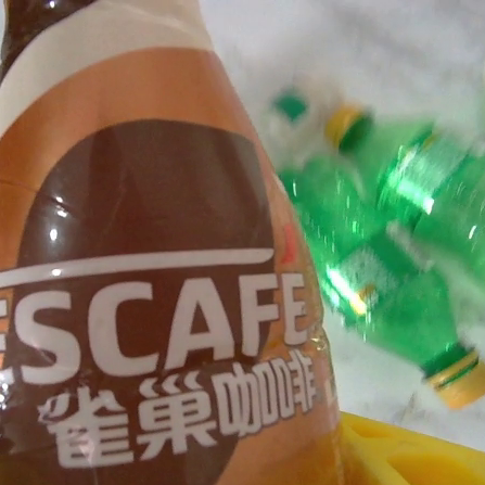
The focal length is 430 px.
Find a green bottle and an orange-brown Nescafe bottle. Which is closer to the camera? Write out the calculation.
Green bottle: pixel (395, 301), depth ≈ 21.9 cm
Orange-brown Nescafe bottle: pixel (149, 374), depth ≈ 5.4 cm
Depths: 5.4 < 21.9
Closer to the camera: orange-brown Nescafe bottle
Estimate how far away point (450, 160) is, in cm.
23.0
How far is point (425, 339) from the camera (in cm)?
22.2
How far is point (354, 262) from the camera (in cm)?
22.9
